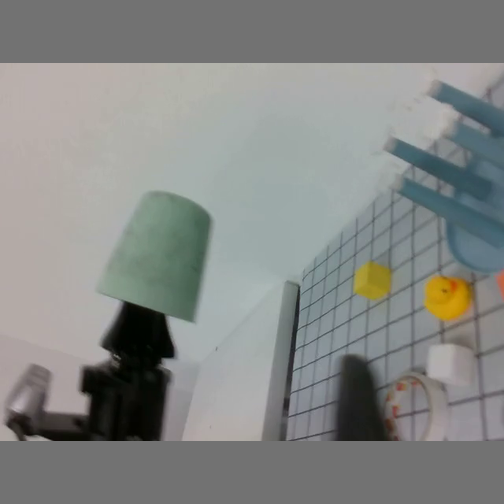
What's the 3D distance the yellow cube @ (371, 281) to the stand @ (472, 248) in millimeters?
143 mm
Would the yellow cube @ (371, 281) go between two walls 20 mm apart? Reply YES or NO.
NO
